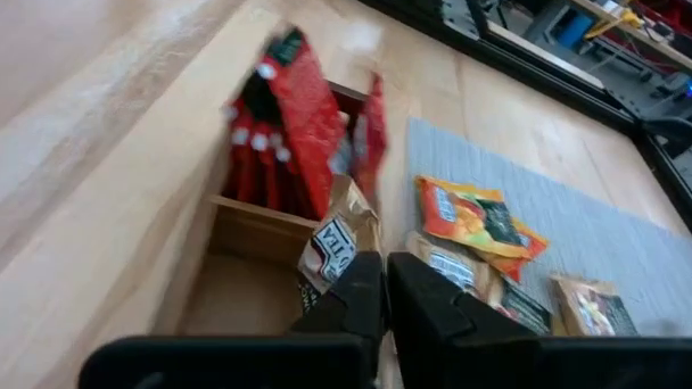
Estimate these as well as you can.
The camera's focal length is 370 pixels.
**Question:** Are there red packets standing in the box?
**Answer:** Yes, there are red packets standing in the box.

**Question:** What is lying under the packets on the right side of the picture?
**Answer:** It is a flat grey mat.

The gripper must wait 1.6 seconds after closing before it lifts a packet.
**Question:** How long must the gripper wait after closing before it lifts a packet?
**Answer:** It must wait 1.6 seconds.

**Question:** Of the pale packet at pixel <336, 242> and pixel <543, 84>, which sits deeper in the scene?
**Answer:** pixel <543, 84>

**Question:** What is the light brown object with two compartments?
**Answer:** It is an open wooden box.

